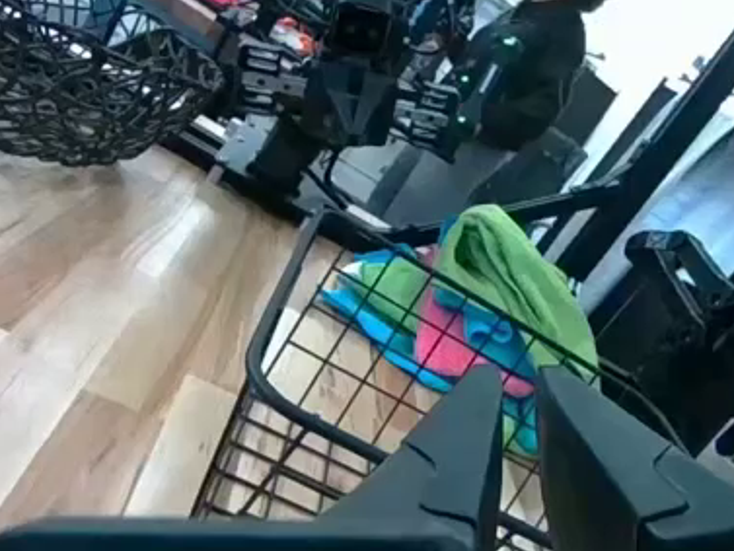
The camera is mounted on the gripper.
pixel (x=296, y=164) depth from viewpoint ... 0.715 meters
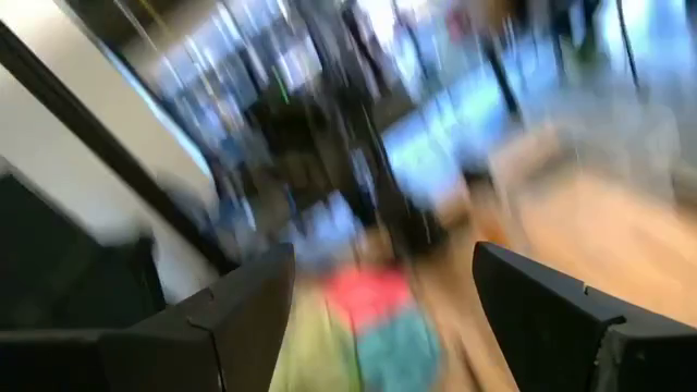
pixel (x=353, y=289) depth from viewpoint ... 0.699 meters
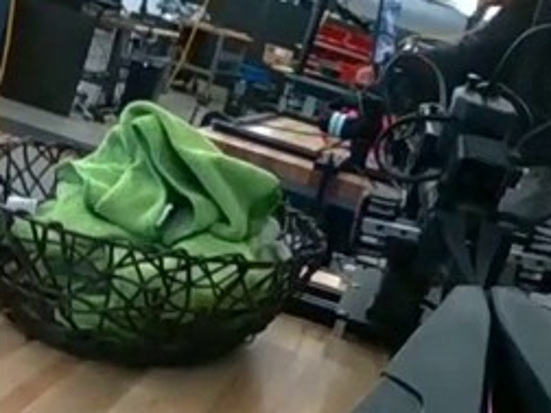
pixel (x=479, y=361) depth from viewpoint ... 0.076 meters
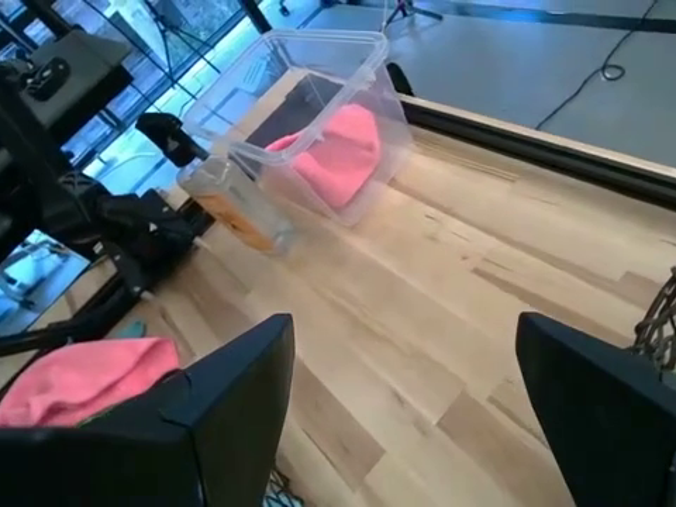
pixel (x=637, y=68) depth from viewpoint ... 1.565 meters
